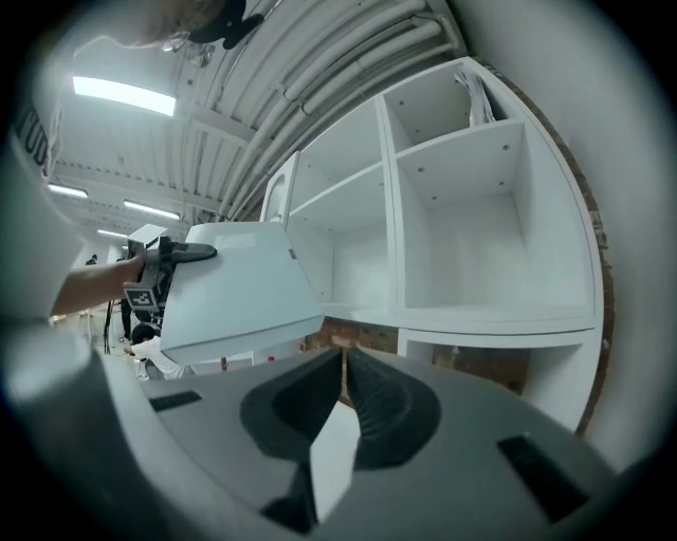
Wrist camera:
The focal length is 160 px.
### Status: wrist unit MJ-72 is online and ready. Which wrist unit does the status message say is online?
MJ-72

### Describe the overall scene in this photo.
A wide, fisheye view shows an indoor space with a white shelving unit against a wall and exposed pipes running along the ceiling. On the left, a gripper holds a pale panel-like object, and dark gripper fingers are visible in the foreground. Long ceiling lights shine in the background.

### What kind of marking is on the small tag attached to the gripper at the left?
A black-and-white square pattern

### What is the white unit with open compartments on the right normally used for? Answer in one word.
Storage

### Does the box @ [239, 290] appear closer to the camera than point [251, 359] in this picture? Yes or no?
Yes.

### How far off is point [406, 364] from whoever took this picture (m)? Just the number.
0.075

